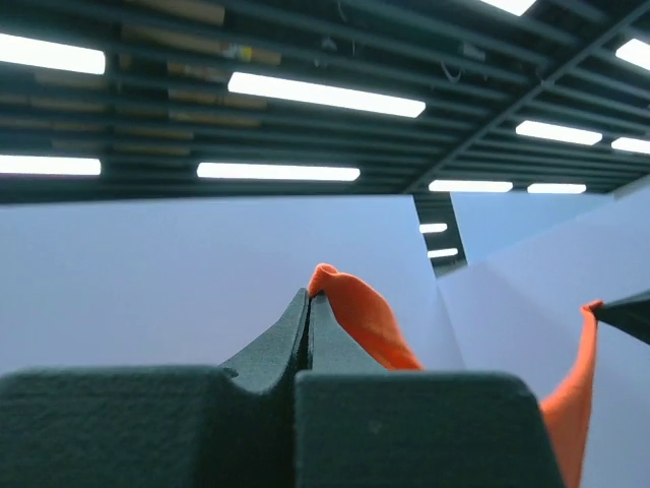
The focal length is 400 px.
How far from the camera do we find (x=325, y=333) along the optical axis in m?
0.099

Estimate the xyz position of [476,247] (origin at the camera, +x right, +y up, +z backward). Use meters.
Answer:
(0.424, 0.006, -1.130)

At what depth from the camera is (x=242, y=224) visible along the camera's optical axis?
0.874 metres

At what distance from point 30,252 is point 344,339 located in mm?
802

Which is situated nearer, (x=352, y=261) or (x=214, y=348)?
(x=214, y=348)

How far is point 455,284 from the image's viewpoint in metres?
1.102

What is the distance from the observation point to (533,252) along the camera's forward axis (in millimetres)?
900

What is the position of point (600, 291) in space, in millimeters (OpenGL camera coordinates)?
(535, -81, -772)

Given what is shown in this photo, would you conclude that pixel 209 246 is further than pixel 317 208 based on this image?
No

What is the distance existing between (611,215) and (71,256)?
1020 millimetres

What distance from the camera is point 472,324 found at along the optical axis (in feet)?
3.440

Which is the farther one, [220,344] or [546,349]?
[546,349]

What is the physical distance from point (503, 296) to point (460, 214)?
28.2 cm

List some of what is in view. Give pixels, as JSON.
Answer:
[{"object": "shirt", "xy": [366, 315]}]

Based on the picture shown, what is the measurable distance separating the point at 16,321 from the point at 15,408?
803mm

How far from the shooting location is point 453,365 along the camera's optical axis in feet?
3.430

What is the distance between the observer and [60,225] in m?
0.728

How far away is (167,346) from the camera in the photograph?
73.4 cm
